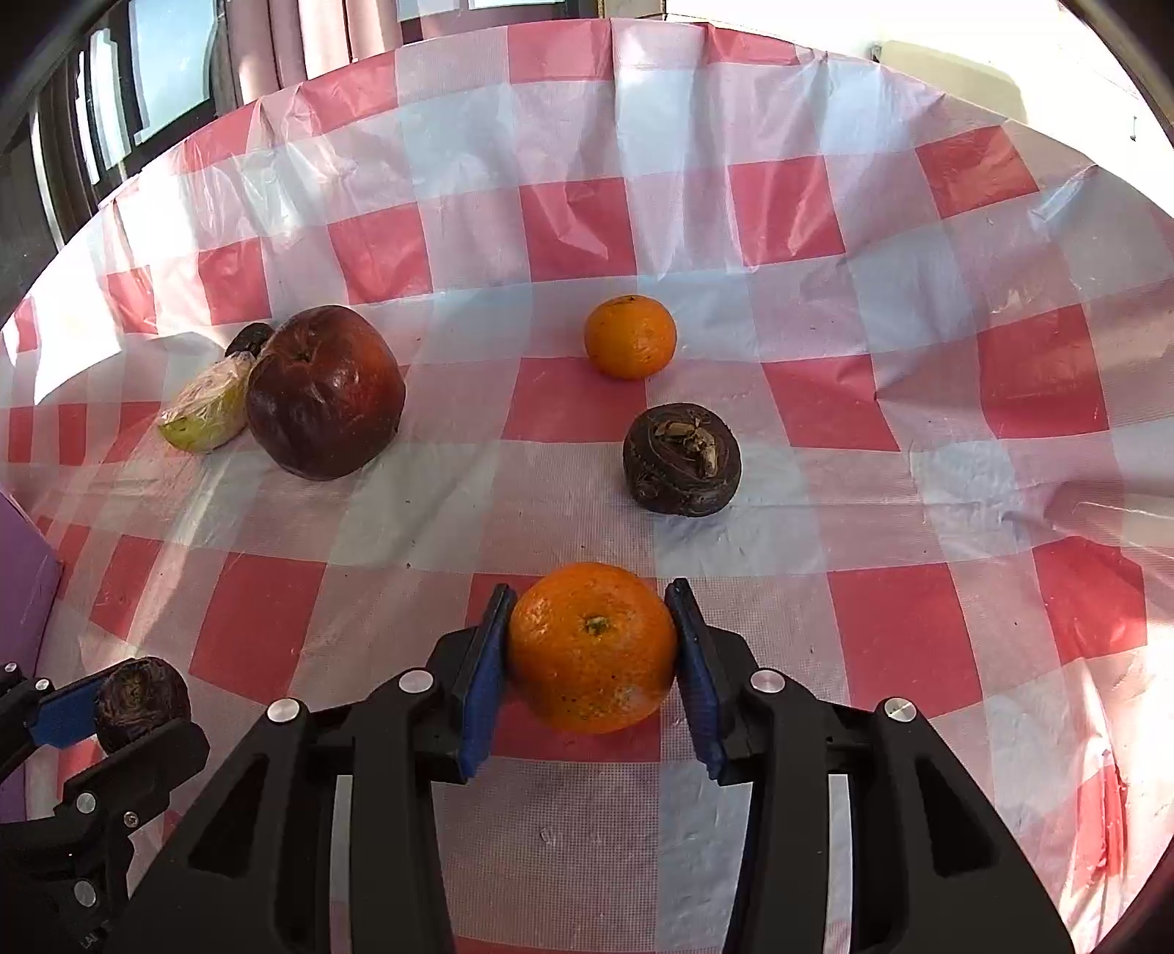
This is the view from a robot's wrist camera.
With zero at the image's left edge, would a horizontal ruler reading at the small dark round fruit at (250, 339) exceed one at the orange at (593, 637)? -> no
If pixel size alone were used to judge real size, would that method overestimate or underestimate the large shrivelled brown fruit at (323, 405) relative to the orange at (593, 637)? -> underestimate
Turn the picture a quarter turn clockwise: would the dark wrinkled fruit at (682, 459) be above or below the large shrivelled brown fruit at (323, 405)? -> below
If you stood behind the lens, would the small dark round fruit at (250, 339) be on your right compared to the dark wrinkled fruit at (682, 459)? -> no
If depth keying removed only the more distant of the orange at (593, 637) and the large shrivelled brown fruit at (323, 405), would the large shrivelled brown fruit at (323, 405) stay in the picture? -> no
